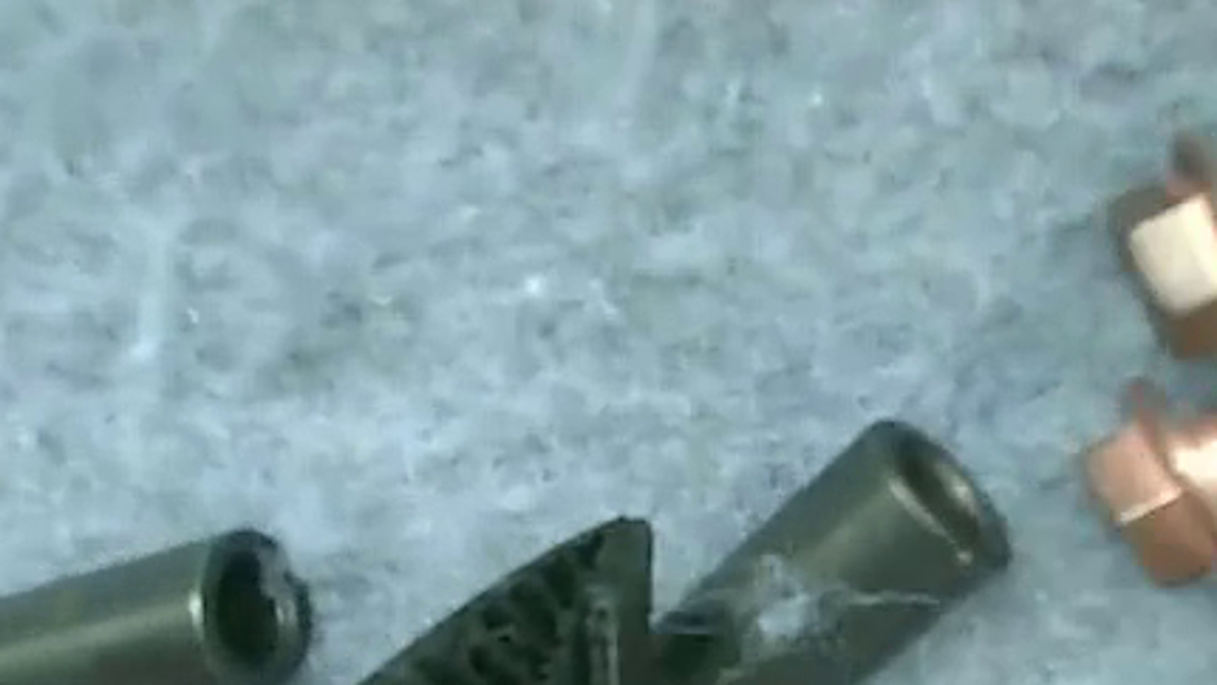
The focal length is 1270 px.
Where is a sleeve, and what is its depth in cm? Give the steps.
Position in the image: (833, 598)
Edges: (756, 532), (878, 667)
Apparent size = sqrt((878 - 756)^2 + (667 - 532)^2) = 182 px
Physical size: about 1.7 cm
Distance from the camera = focal length * physical size / apparent size = 1270 * 1.7 / 182 = 11.9 cm
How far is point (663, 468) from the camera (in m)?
0.129
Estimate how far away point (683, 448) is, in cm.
12.8
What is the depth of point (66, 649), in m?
0.131
